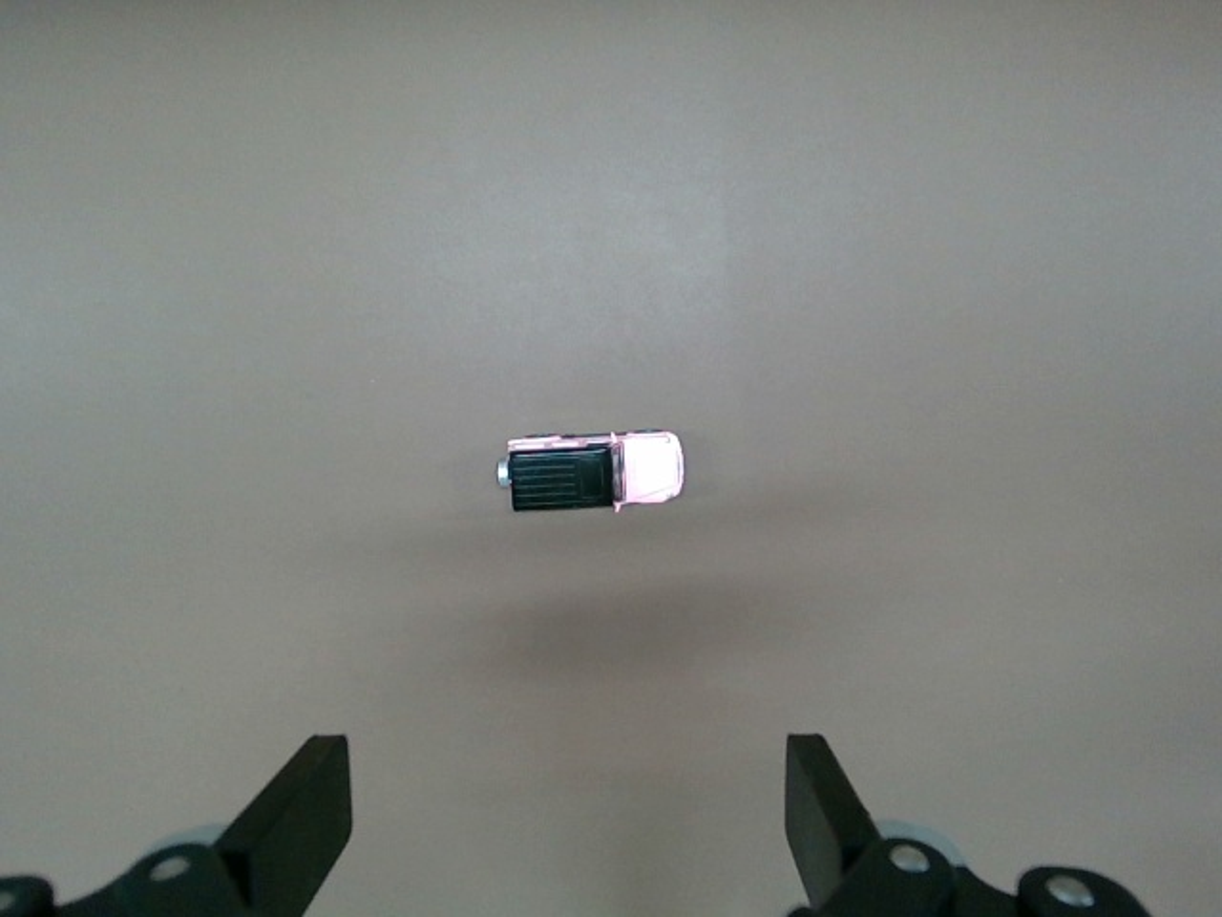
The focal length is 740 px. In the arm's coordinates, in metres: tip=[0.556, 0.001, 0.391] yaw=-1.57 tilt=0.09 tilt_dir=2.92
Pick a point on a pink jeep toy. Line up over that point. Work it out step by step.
Pink jeep toy: pixel (590, 470)
Spot straight below the gripper: (612, 468)
Offset right in the image ~ -0.015 m
Offset up in the image ~ -0.001 m
Image right, in the arm's axes = (cos(yaw), sin(yaw)) = (cos(-1.57), sin(-1.57)) = (0.001, -1.000)
Image up, in the arm's axes = (-sin(yaw), cos(yaw)) = (1.000, 0.001)
Move = offset right * image right + offset up * image up = -0.015 * (0.001, -1.000) + (-0.001) * (1.000, 0.001) = (-0.001, 0.015) m
Target = tip + move = (0.556, 0.001) + (-0.001, 0.015) = (0.555, 0.016) m
Length of the move = sqrt((-0.001)**2 + 0.015**2) = 0.015 m
Lined up before the move (within 0.02 m)? 0.015 < 0.02, so yes
